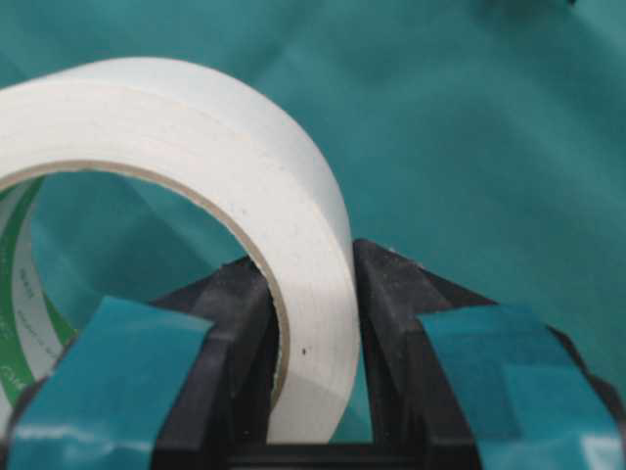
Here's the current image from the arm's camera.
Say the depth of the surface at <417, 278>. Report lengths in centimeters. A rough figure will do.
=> Approximately 11 centimetres.
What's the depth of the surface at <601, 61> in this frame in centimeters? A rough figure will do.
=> Approximately 29 centimetres.
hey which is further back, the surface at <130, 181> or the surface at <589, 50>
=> The surface at <130, 181>.
